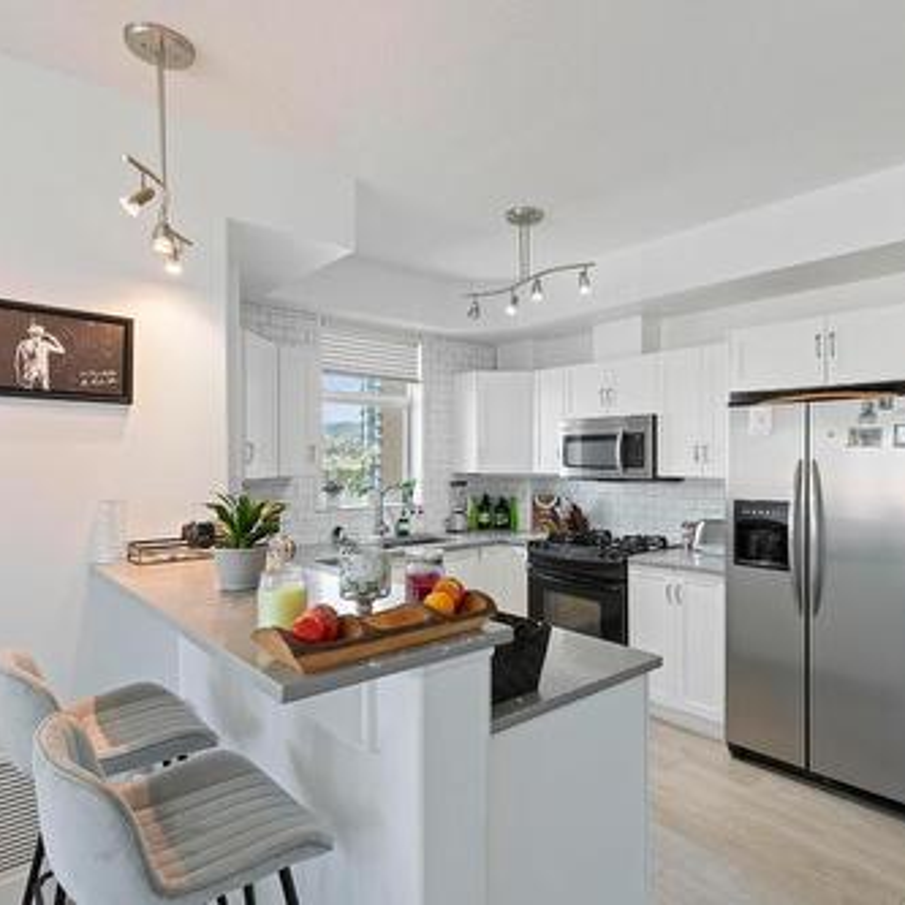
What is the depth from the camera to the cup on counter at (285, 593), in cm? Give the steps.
Edge pixels: (285, 566), (284, 628)
Physical span parallel to the image plane ≈ 13.9 cm
Apparent span = √((285 − 284)² + (628 − 566)²) = 62 px
Focal length ≈ 660 px
Distance from the camera = focal length × physical span ÷ apparent span = 660 × 13.9 ÷ 62 = 148.0 cm
